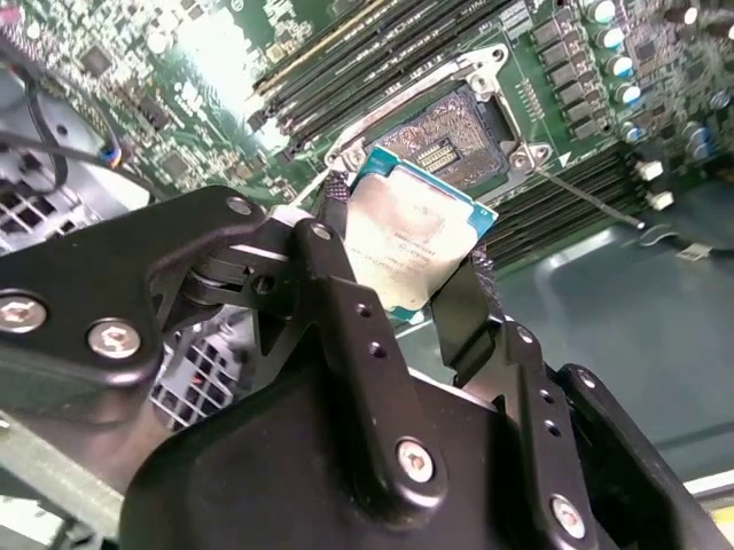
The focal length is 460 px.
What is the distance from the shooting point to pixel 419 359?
279 millimetres

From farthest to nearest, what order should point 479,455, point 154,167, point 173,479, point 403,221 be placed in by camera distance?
point 154,167 → point 403,221 → point 479,455 → point 173,479

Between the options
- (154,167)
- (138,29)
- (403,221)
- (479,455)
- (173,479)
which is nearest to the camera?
(173,479)

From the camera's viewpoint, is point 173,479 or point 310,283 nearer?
point 173,479

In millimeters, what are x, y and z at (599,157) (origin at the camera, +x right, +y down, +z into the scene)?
(121, -60, 234)

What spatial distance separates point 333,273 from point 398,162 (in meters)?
0.053

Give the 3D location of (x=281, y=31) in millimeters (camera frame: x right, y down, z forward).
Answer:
(-38, -111, 207)

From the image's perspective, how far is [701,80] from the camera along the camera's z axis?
214 mm

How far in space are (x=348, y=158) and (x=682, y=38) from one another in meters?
0.162

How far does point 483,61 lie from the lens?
0.690ft

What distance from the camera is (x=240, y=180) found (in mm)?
250

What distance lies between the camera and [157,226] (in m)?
0.084

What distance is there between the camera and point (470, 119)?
0.734ft

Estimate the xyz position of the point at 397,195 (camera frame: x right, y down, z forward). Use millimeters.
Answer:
(10, -23, 136)

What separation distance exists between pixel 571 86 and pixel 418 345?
6.52 inches

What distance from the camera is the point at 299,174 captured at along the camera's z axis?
24.7 cm

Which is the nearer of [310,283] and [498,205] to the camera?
[310,283]

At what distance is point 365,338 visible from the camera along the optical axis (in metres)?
0.079

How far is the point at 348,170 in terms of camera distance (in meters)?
0.238

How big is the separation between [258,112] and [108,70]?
0.078 metres

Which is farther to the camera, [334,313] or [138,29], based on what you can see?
[138,29]

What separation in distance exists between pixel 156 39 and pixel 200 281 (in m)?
0.168
